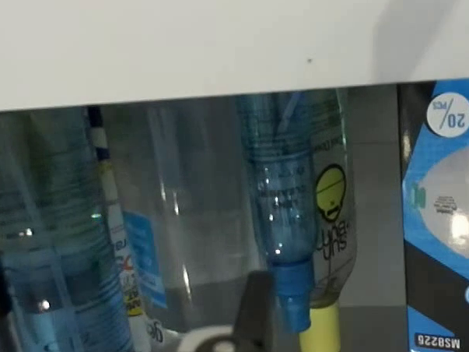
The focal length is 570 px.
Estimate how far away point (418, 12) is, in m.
0.169
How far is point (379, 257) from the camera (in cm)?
51.1
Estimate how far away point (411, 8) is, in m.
0.169
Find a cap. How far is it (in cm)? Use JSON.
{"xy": [317, 346], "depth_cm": 36.7}
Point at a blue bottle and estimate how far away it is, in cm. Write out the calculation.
Pixel: (275, 113)
Opposite edges: (254, 216), (315, 207)
Apparent size = √((315 - 254)² + (216 - 207)²) = 62 px
Real size ≈ 3.0 cm
Depth = focal length × real size / apparent size = 570 × 3.0 / 62 = 27.6 cm
